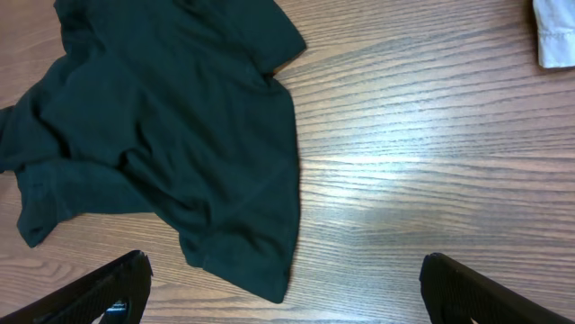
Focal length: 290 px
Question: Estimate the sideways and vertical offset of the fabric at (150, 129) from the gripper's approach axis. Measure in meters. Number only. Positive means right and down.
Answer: (-0.181, 0.051)

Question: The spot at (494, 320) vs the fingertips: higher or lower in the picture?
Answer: lower

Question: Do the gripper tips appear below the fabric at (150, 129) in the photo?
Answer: yes

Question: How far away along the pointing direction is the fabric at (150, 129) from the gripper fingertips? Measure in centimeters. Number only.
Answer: 29.6

